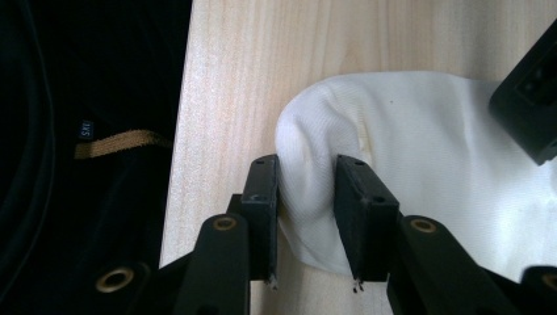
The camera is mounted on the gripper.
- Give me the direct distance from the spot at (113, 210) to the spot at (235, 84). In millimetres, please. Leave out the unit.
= 144
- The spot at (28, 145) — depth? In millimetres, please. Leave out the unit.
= 173
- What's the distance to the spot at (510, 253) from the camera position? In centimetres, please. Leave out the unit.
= 12
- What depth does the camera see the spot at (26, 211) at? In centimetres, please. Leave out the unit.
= 17
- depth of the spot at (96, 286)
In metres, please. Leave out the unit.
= 0.05
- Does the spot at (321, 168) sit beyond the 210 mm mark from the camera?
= No.
